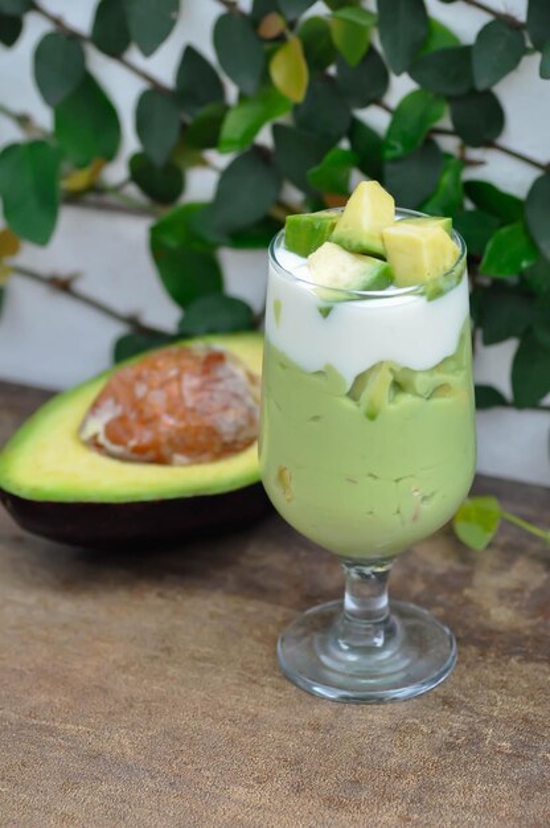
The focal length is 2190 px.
the avocado pit seen at [176, 409] grasp width: 3.6 cm
the green avocado drink width: 5.5 cm
longest side of the green avocado drink: 13.5 cm
